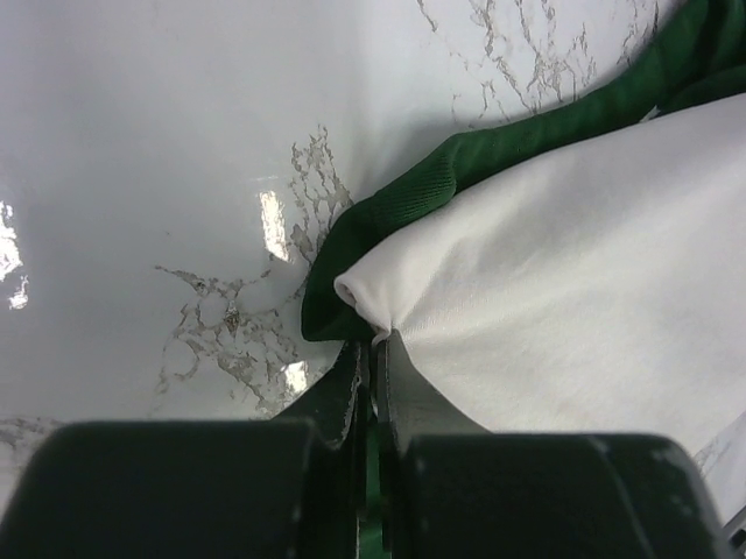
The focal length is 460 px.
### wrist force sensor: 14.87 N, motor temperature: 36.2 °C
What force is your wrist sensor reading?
14.87 N

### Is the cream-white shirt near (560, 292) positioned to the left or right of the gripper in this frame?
right

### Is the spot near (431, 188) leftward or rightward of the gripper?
right

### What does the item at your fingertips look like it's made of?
Soft knitted fabric

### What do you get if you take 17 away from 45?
28

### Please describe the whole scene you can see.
Two dark gripper fingers reach in from the bottom of the view and meet at a garment or cloth with white and green parts. It lies on a shiny, pale surface with grey marble-like veining, which shows a few bright reflections of light.

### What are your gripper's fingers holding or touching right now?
My fingers are pinching the edge of a piece of white and green fabric.

